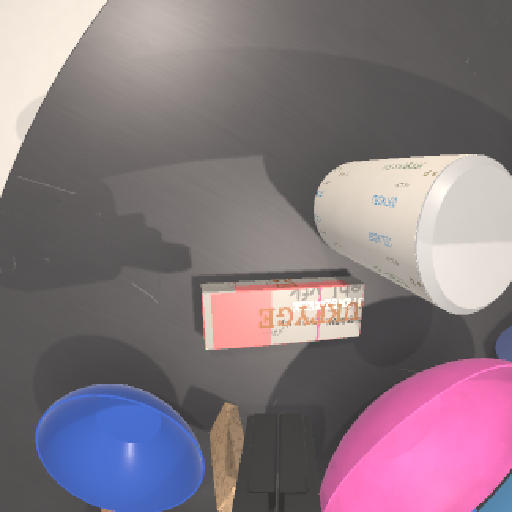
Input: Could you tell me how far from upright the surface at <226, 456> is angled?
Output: 1°.
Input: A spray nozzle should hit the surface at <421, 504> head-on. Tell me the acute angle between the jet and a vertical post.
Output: 56°.
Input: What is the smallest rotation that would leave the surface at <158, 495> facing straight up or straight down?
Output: 70°.
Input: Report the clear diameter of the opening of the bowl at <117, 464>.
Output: 11.4 cm.
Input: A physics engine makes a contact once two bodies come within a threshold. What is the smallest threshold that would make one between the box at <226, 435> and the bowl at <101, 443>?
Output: 0.8 cm.
